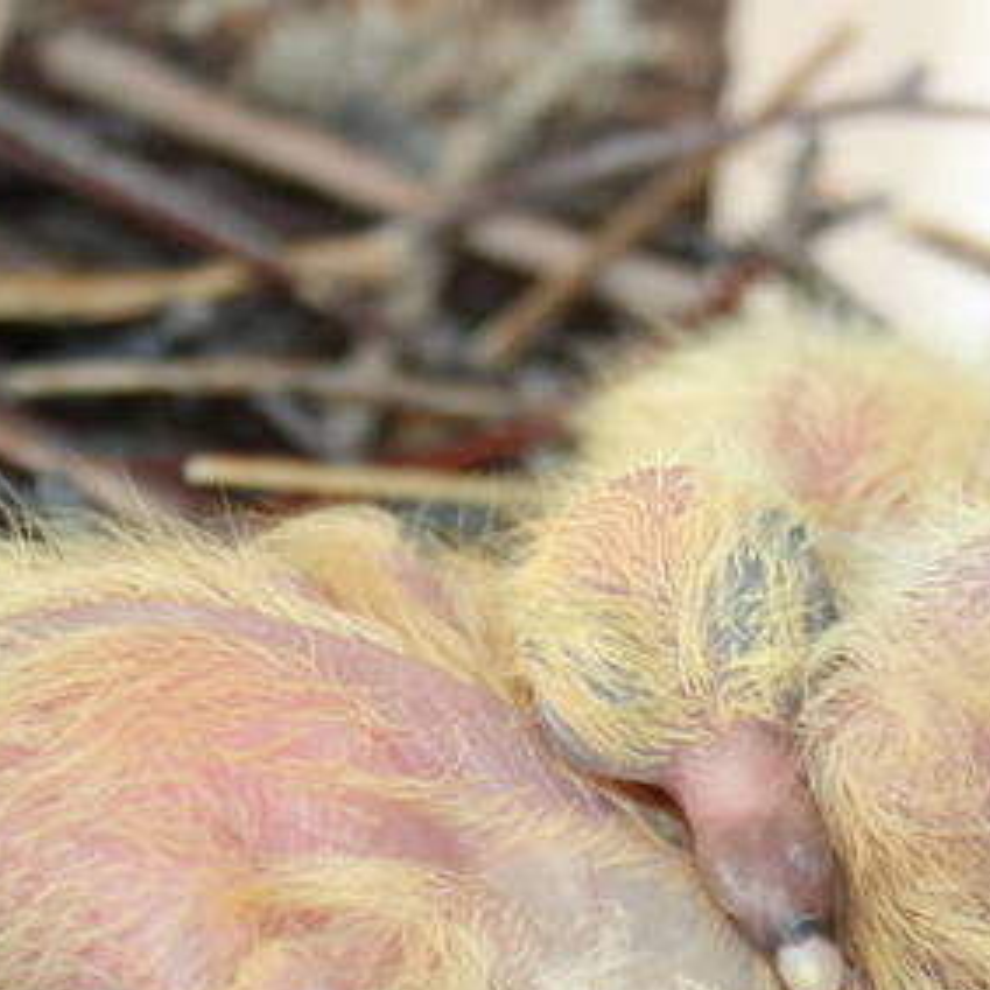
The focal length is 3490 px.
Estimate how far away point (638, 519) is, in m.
0.22
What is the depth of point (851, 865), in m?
0.21
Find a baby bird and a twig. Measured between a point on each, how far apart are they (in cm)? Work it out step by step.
Baby bird: at (460, 879), depth ≈ 21.0 cm
Twig: at (330, 166), depth ≈ 29.8 cm
Gap in the image plane ≈ 6.1 cm
Depth gap = 29.8 − 21.0 = 8.8 cm
Total distance = √(gap in the image plane² + depth gap²) = √(6.1² + 8.8²) = 10.7 cm
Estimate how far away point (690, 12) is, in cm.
31.0
